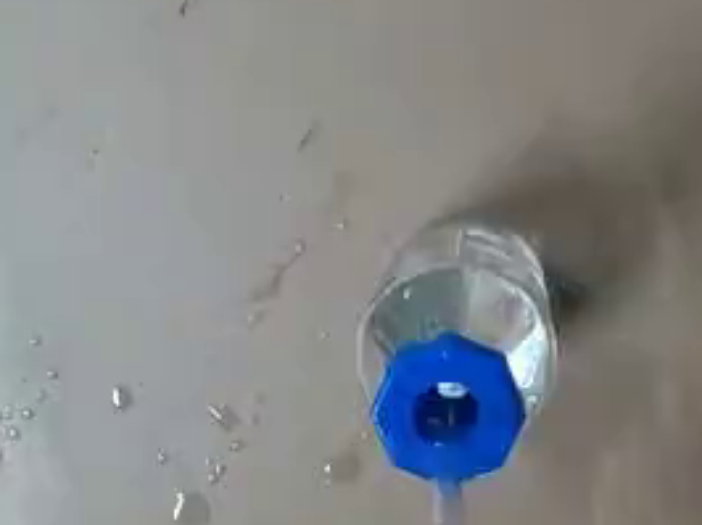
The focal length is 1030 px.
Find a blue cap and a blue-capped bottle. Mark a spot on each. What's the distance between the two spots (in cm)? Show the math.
Blue cap: pixel (444, 404), depth ≈ 24.6 cm
Blue-capped bottle: pixel (457, 349), depth ≈ 23.7 cm
Offset across the image ≈ 1.4 cm
Depth offset = 24.6 - 23.7 = 0.9 cm
Straight-line distance = √(offset across the image² + depth offset²) = √(1.4² + 0.9²) = 1.7 cm
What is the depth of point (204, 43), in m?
0.317
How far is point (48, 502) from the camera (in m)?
0.358
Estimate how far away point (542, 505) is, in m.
0.363
